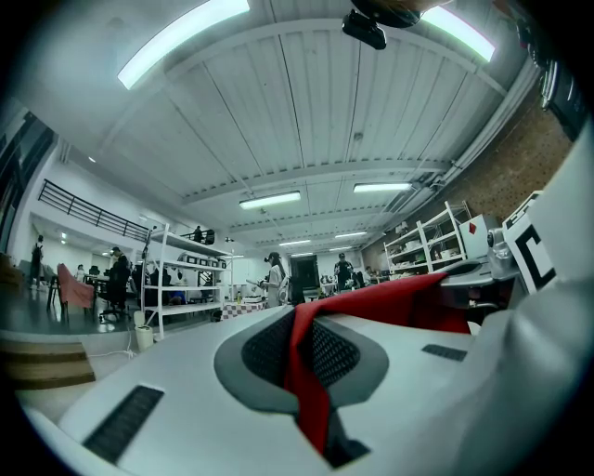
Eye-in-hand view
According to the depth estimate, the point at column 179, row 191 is 2.40 m from the camera.
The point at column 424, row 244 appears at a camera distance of 2.62 m.
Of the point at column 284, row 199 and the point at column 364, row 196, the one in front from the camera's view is the point at column 284, row 199.
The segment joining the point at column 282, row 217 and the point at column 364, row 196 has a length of 2.34 m.
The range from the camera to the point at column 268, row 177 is 2.38 m.
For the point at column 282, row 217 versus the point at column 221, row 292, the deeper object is the point at column 282, row 217.
